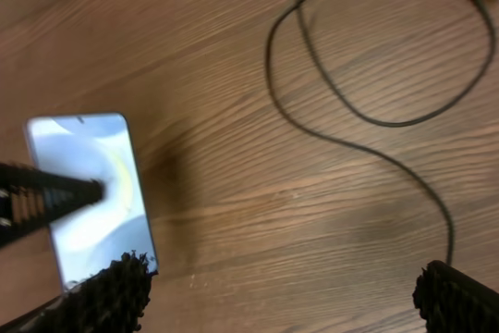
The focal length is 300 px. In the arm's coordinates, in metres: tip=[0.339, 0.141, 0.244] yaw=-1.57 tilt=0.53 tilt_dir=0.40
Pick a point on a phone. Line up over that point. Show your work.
Phone: pixel (80, 147)
Going straight down, the gripper lands at: (341, 208)
Gap right in the image ≈ -0.212 m
Gap up in the image ≈ 0.058 m
Image right, in the arm's axes = (cos(yaw), sin(yaw)) = (cos(-1.57), sin(-1.57)) = (0.001, -1.000)
Image up, in the arm's axes = (-sin(yaw), cos(yaw)) = (1.000, 0.001)
Move = gap right · image right + gap up · image up = -0.212 · (0.001, -1.000) + 0.058 · (1.000, 0.001) = (0.058, 0.212) m
Target = tip + move = (0.339, 0.141) + (0.058, 0.212) = (0.397, 0.353) m
Distance to move = √(0.058² + 0.212²) = 0.220 m
Lined up to begin with (within 0.02 m)? 0.220 ≥ 0.02, so no
